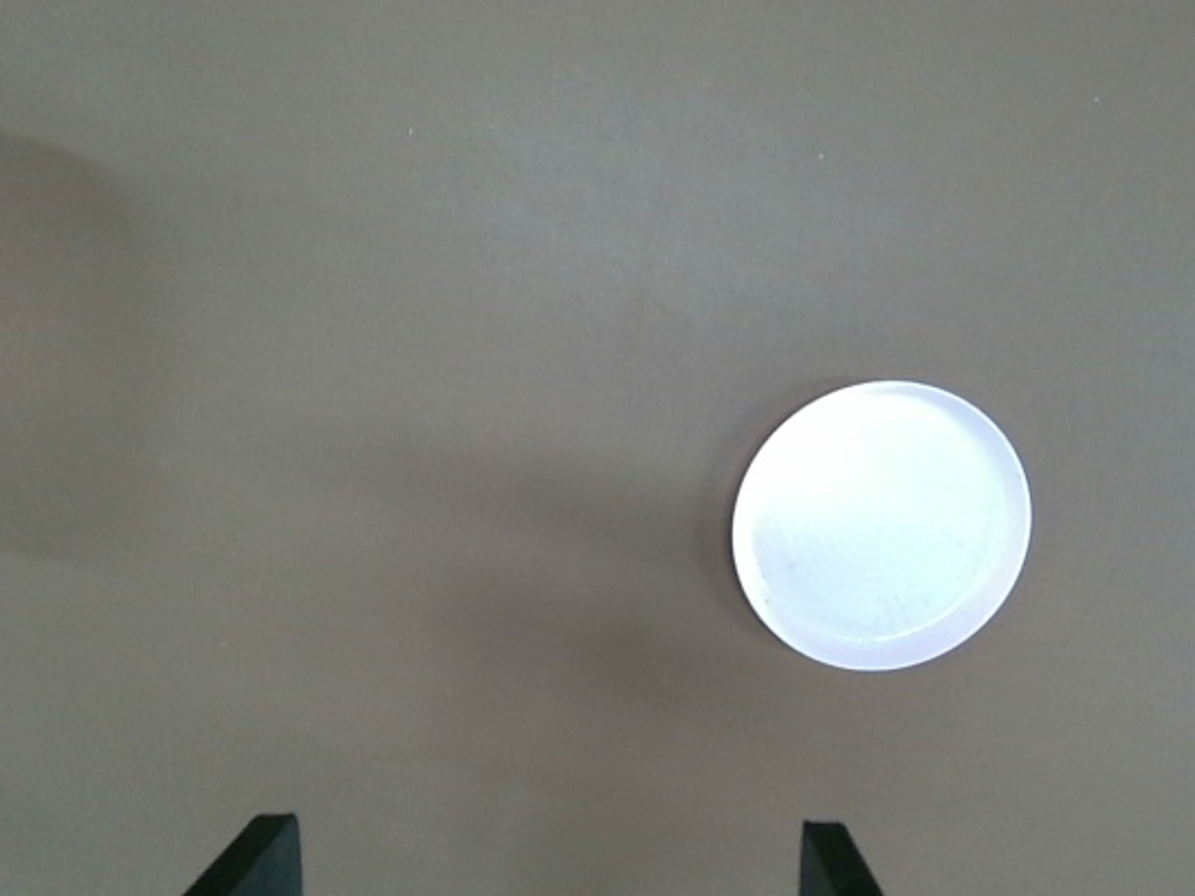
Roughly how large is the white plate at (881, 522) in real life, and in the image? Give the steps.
Real size: about 18.6 cm
Opposite edges: (775, 632), (988, 419)
Size in pixels = sqrt((988 - 775)^2 + (632 - 419)^2) = 301 px
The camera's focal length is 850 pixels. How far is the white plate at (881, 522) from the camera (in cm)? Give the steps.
Distance from the camera = focal length * real size / size in pixels = 850 * 18.6 / 301 = 52.5 cm
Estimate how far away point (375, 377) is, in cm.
53.1
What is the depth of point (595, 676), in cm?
57.5
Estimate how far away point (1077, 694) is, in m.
0.572
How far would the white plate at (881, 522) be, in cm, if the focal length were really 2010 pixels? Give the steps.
Distance from the camera = focal length * real size / size in pixels = 2010 * 18.6 / 301 = 124.2 cm
